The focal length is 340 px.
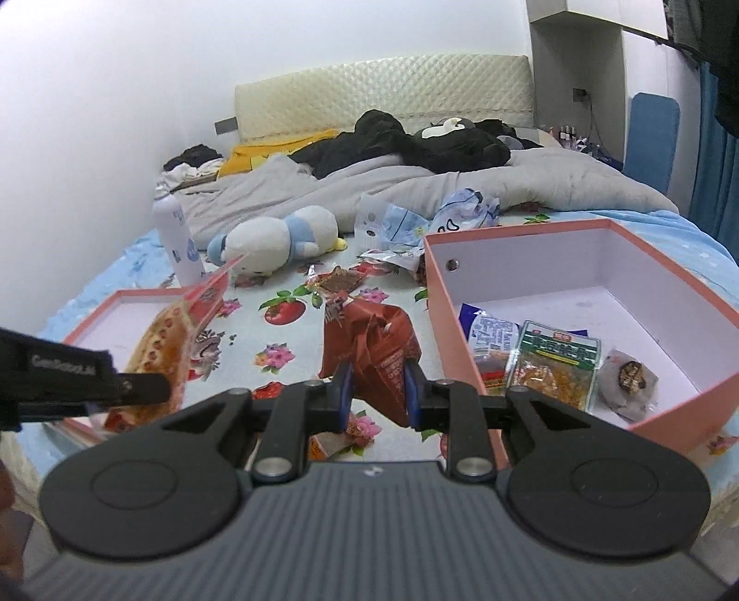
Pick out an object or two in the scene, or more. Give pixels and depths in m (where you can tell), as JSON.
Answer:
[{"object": "grey quilt", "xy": [324, 190], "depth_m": 0.788}, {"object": "pink box", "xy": [444, 324]}, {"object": "brown packet", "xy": [340, 281], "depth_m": 0.586}, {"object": "grey wrapped bun", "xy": [628, 379], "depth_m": 0.281}, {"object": "dark red snack bag", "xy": [374, 352], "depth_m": 0.139}, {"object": "blue-white packet", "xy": [494, 328], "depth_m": 0.410}]

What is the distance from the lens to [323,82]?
1.765 metres

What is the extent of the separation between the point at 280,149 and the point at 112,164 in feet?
3.201

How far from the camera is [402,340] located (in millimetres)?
143

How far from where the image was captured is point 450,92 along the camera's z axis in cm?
175.7

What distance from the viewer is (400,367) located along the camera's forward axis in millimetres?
138

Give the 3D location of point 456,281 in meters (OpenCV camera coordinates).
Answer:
(0.117, -0.005, 0.489)

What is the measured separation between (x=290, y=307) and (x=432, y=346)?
9.76 inches

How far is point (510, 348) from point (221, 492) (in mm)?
385

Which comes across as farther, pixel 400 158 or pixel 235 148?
pixel 235 148

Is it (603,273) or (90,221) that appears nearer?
(603,273)

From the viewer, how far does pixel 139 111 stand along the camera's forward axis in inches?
57.58

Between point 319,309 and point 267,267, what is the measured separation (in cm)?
15.8

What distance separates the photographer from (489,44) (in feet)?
5.366

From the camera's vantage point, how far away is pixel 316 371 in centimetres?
42.3

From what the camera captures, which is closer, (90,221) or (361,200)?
(361,200)

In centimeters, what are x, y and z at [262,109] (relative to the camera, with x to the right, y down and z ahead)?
(-69.8, -108.4, 184.1)

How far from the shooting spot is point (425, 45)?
168.0 cm
